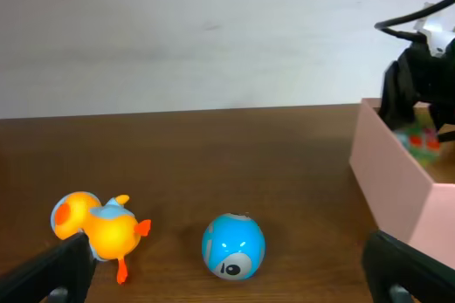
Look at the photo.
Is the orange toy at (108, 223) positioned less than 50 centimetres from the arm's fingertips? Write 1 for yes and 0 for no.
1
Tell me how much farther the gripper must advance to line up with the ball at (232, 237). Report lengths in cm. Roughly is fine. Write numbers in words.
eleven centimetres
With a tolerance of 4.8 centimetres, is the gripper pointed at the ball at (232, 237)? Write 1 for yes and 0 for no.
0
